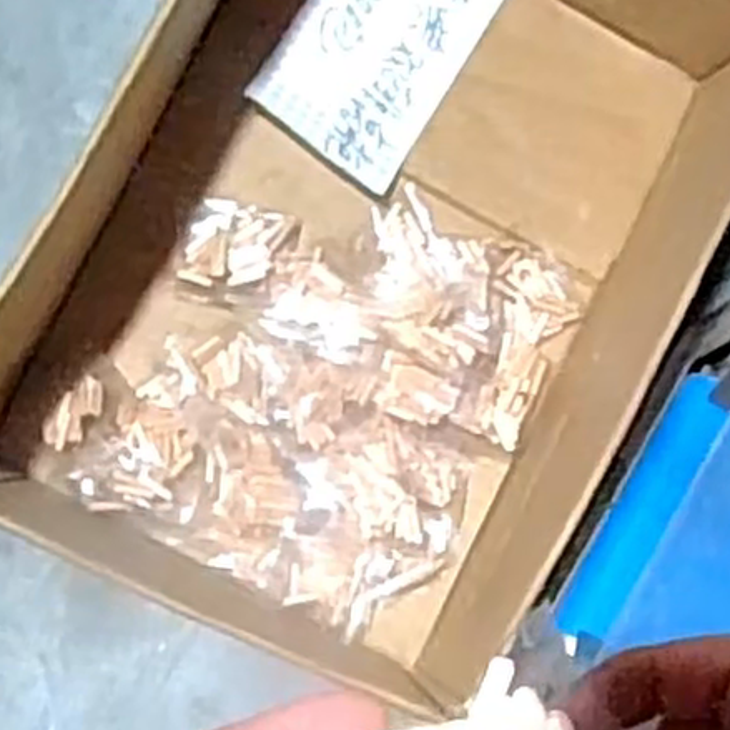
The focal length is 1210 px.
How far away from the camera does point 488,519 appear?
0.91 metres

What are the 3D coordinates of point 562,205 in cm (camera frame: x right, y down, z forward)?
(15.3, -12.2, 95.2)

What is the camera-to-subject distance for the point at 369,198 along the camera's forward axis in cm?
92.6

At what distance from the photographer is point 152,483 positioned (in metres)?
0.86

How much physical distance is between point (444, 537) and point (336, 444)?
0.11 m

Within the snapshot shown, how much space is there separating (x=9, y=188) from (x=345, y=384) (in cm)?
31.5

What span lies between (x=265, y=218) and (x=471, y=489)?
257 mm

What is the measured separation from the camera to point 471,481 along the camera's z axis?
0.92 meters

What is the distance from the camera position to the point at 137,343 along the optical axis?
0.90 meters

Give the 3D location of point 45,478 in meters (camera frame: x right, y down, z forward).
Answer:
(-0.231, 0.083, 0.864)

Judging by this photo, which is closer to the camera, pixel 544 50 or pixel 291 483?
pixel 291 483

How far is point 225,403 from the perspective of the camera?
87.7 cm

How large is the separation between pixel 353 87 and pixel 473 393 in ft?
0.81

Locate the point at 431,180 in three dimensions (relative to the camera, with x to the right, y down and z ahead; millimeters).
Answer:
(50, -139, 936)

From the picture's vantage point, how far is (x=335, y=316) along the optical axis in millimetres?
896

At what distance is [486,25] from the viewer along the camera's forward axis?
0.95 metres

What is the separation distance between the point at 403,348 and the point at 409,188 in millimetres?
128

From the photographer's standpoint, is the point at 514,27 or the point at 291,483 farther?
the point at 514,27

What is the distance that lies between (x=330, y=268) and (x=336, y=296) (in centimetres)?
3.2

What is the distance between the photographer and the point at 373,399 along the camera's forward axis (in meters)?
0.89
